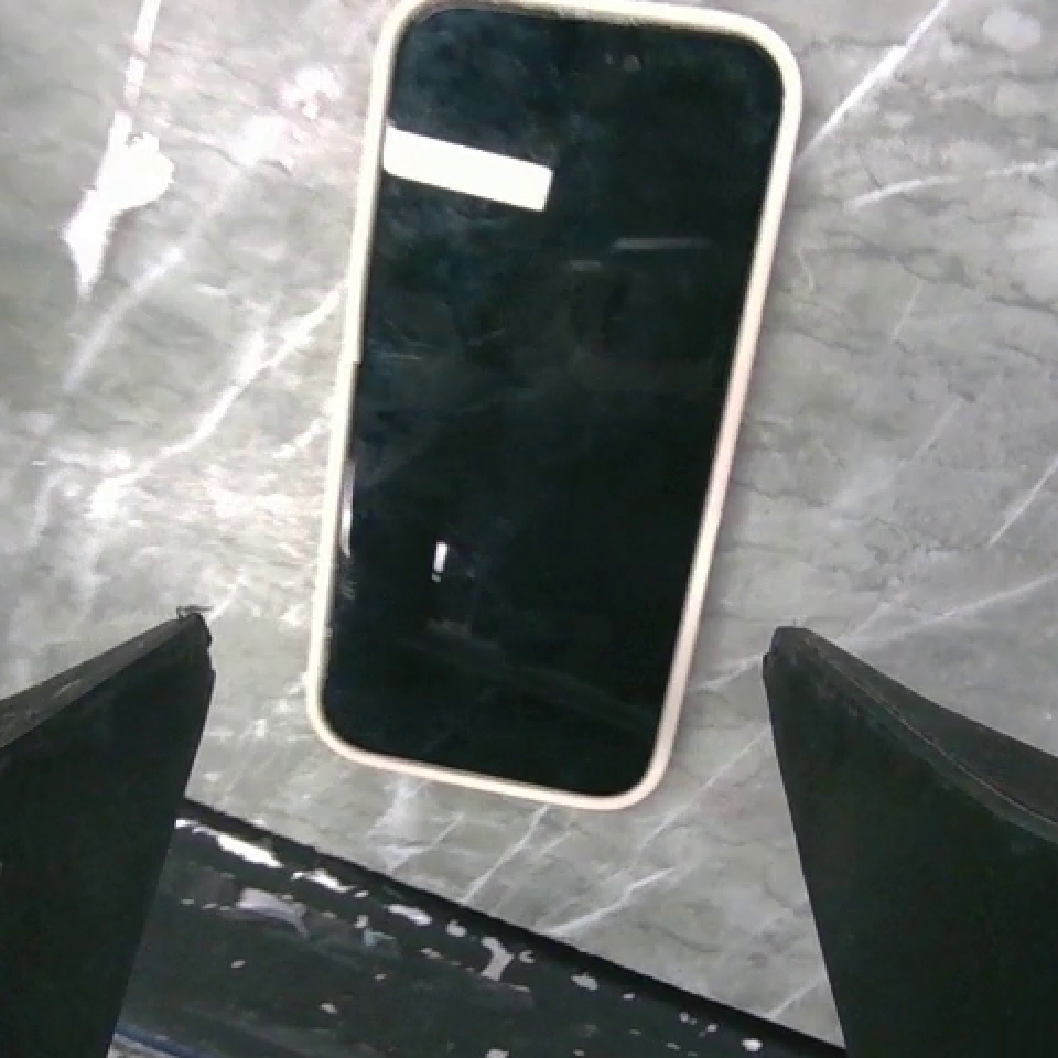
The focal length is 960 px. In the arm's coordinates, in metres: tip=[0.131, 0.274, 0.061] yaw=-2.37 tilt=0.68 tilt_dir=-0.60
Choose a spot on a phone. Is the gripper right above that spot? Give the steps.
Phone: at (583, 126)
Where the gripper would land: (529, 568)
Offset right in the picture: about 0.010 m
Offset up in the picture: about 0.085 m
Picture right, in the arm's axes = (cos(yaw), sin(yaw)) = (cos(-2.37), sin(-2.37)) = (-0.717, -0.697)
Picture up, in the arm's axes = (-sin(yaw), cos(yaw)) = (0.697, -0.717)
Move = offset right * picture right + offset up * picture up = 0.010 * (-0.717, -0.697) + 0.085 * (0.697, -0.717) = (0.052, -0.068) m
Goal = tip + move = (0.131, 0.274) + (0.052, -0.068) = (0.183, 0.206) m
Distance to move = sqrt(0.052^2 + (-0.068)^2) = 0.086 m
Lined up (within 0.02 m)? 0.086 >= 0.02, so no
